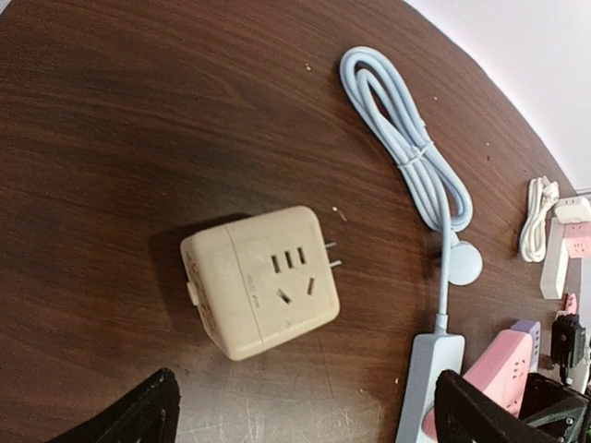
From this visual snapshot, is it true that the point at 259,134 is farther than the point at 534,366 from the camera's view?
No

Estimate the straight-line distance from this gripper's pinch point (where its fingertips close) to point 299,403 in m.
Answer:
0.116

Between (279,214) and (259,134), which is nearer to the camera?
(279,214)

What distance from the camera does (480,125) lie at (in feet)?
1.106

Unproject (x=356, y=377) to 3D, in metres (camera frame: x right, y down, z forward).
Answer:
(0.040, 0.110, 0.213)

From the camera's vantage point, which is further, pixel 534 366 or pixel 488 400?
pixel 534 366

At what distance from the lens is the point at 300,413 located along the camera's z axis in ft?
0.619

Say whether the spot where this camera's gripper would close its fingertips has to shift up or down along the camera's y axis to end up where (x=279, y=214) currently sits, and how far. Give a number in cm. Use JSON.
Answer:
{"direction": "up", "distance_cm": 6.0}

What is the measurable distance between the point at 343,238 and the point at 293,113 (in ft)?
0.308

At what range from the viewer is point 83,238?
0.451 feet

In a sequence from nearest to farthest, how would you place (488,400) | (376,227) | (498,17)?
(488,400), (376,227), (498,17)

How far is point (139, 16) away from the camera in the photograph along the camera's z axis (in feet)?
0.508

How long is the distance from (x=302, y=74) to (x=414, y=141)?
0.339 ft

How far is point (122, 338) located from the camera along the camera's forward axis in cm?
14.3

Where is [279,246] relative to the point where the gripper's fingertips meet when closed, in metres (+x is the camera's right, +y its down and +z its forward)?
(-0.011, -0.046, 0.036)

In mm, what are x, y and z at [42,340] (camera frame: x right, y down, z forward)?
(-141, 59, 120)

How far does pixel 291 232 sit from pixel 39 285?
139mm

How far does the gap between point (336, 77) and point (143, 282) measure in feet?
0.668

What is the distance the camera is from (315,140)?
212 millimetres

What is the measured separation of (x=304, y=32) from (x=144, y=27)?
12.4 centimetres

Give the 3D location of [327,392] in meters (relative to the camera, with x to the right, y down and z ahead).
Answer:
(0.017, 0.115, 0.200)

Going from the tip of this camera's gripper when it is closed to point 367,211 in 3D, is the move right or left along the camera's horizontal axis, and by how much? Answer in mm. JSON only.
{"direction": "right", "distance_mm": 46}

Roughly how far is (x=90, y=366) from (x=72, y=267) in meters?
0.055

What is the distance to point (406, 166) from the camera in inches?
9.07

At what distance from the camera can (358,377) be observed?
21.4 centimetres

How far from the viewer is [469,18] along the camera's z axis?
0.312 meters

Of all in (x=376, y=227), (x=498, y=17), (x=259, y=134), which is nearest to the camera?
(x=259, y=134)
